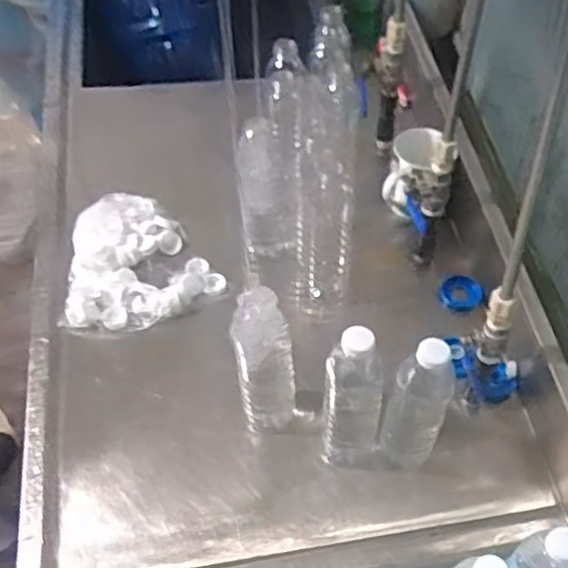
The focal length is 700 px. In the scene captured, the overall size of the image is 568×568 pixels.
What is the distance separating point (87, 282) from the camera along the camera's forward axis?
93.9 cm

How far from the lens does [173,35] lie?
4.643 feet

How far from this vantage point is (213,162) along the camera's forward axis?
1072 millimetres

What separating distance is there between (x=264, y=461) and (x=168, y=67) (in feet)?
3.072

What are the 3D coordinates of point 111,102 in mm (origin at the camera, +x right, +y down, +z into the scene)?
(-261, -269, 1180)

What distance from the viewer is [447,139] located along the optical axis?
0.860 meters

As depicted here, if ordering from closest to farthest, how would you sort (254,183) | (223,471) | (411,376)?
(411,376) < (223,471) < (254,183)

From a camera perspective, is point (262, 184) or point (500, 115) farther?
point (500, 115)

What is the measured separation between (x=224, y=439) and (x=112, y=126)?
549 mm

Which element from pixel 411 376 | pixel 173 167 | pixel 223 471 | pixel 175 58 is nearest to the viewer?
pixel 411 376

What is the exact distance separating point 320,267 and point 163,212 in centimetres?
23.6

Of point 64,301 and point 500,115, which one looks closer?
point 64,301

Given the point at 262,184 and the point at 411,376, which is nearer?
the point at 411,376

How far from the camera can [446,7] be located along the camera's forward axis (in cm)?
124.0

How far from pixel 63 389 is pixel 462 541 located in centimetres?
51.2

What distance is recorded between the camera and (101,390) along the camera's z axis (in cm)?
87.2

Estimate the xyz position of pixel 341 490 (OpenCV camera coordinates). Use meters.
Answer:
(0.069, 0.246, 0.791)

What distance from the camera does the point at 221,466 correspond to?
0.812 metres

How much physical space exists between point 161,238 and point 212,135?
7.56 inches

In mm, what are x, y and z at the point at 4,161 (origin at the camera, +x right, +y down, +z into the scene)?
(-544, -226, 1498)

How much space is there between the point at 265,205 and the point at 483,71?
1.558 feet

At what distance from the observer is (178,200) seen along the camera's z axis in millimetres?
1058

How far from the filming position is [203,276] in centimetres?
96.4
